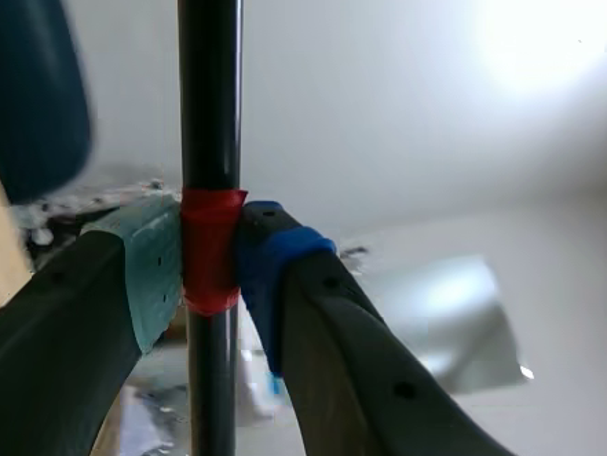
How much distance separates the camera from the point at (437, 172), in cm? 232 cm.
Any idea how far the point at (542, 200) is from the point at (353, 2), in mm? They're about 1714 mm apart.
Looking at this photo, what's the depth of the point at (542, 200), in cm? Roughly 273 cm.
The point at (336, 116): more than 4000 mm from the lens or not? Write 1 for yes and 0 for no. 0
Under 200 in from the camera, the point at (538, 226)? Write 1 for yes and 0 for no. 1
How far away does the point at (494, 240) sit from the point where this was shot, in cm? Maybe 271 cm.
